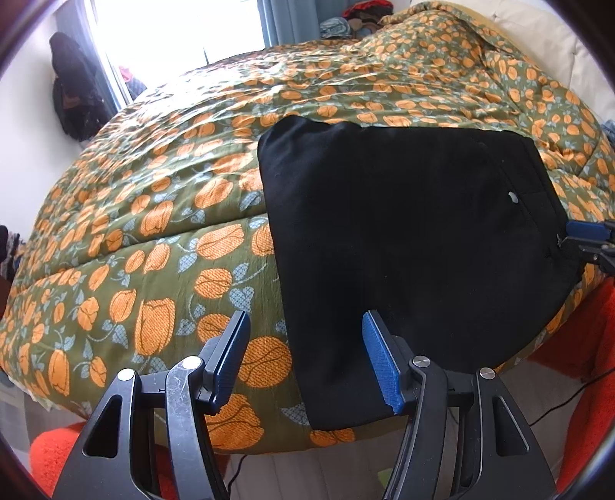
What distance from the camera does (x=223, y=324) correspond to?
0.152 m

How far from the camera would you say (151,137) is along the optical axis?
16.36 inches

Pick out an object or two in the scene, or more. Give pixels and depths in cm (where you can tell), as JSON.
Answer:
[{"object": "orange rug", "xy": [575, 339]}, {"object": "black pants", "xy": [408, 247], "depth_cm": 14.9}]

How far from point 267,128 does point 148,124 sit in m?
0.450

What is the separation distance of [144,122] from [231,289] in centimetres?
73.5

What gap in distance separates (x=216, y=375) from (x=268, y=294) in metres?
0.094

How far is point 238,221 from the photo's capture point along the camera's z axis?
0.704 ft

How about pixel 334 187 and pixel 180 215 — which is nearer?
pixel 334 187

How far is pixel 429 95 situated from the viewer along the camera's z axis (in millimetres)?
391

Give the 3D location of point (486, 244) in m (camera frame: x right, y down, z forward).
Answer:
(0.130, -0.007, 0.134)

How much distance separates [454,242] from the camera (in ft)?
0.463

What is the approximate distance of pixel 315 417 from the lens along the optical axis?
108 millimetres

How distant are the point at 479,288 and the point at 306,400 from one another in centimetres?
12.8

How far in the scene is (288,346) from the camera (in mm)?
144

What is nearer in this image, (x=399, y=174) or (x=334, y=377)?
(x=334, y=377)

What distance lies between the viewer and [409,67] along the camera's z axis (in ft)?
1.772

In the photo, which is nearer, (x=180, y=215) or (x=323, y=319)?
(x=323, y=319)

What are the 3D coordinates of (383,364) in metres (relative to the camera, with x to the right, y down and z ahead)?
(0.030, 0.042, 0.081)
